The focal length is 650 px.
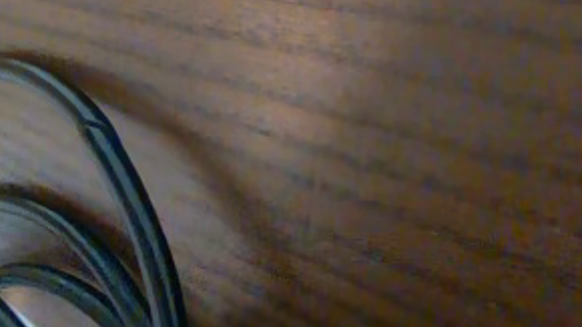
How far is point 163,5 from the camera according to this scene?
8.9cm

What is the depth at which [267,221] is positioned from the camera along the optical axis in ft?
0.281

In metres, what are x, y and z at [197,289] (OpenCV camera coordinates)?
(-0.014, 0.019, 0.096)

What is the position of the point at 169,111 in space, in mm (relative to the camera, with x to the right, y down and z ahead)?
(-18, -7, 92)

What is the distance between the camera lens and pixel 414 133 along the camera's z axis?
0.237ft

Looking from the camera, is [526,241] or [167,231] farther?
[167,231]

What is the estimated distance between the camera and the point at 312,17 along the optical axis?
0.076 m

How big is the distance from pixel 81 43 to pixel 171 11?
21 millimetres

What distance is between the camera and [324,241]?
0.267 feet

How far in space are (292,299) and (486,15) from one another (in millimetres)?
42

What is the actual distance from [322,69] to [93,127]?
1.54 inches

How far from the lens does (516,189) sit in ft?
0.221

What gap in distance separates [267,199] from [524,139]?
1.25 inches

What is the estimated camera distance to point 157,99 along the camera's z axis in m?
0.093

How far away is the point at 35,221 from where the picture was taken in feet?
0.373

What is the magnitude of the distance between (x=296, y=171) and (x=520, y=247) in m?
0.026

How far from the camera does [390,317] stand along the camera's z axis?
7.8 cm

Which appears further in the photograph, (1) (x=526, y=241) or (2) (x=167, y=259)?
(2) (x=167, y=259)

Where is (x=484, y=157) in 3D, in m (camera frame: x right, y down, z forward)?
(0.018, -0.001, 0.069)

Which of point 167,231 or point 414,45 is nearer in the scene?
point 414,45

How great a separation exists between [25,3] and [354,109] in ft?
0.213
